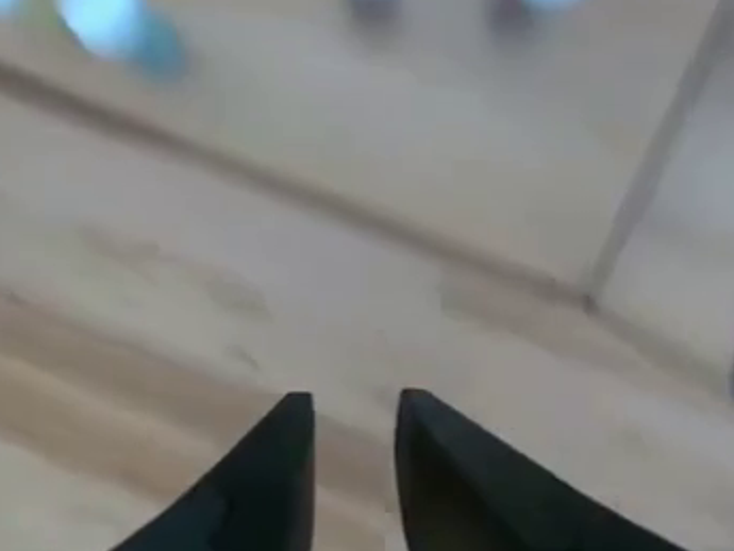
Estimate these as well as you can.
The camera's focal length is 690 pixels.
Operator: Please report the distance between the lens and the surface at (256,154).
Robot: The surface at (256,154) sits about 0.303 meters away.
Operator: what is distance of the surface at (477,528) to the camera
Robot: That's 0.069 meters.
Operator: camera to the surface at (373,443) distance pls
Robot: It's 0.358 meters away.
Operator: Please report the distance between the lens and the surface at (588,128).
Robot: 0.301 meters or so.
Operator: I'd like to know the distance between the surface at (373,443) and the surface at (415,483).
Robot: approx 0.274 meters
Operator: What's the distance to the surface at (332,526) from the camera position?
Robot: It's roughly 0.361 meters from the lens.
Operator: The surface at (415,483) and the surface at (664,143): which one is nearer to the camera?
Robot: It looks like the surface at (415,483) is nearer.
Operator: Tell me how far it is between the surface at (588,128) and the surface at (256,154).
Robot: About 0.141 meters, straight-line.
